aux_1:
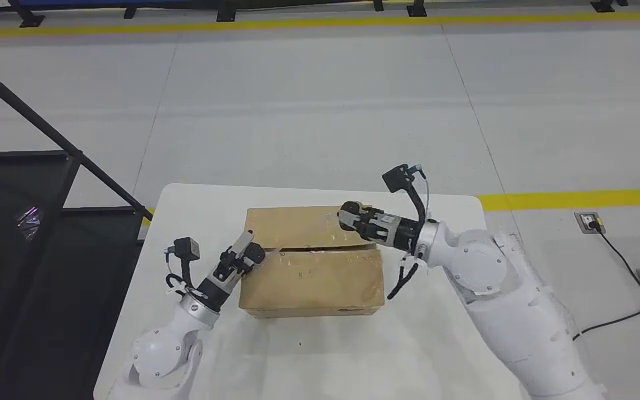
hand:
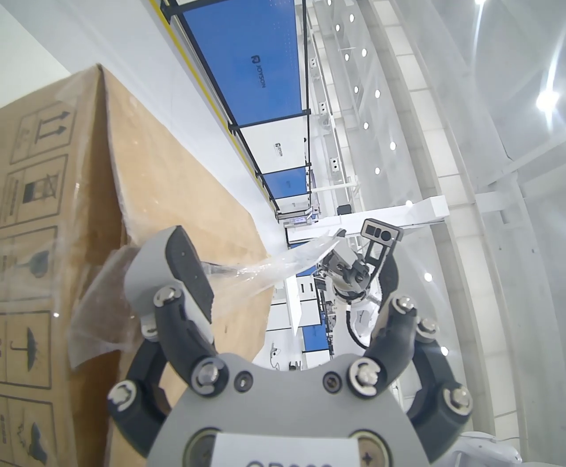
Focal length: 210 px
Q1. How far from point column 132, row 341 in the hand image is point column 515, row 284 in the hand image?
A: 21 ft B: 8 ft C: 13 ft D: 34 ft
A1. A

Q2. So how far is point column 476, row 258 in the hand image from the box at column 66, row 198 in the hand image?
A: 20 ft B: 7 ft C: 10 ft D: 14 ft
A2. A

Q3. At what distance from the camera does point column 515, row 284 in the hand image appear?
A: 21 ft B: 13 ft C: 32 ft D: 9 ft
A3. B

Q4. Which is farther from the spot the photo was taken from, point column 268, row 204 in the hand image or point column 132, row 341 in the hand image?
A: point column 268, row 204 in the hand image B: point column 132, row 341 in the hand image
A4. A

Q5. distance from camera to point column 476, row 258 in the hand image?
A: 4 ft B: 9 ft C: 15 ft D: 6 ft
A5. C

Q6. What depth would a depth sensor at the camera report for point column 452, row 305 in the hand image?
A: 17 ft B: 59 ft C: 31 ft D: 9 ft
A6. A

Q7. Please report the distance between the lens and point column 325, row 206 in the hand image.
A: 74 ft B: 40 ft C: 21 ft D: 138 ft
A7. C

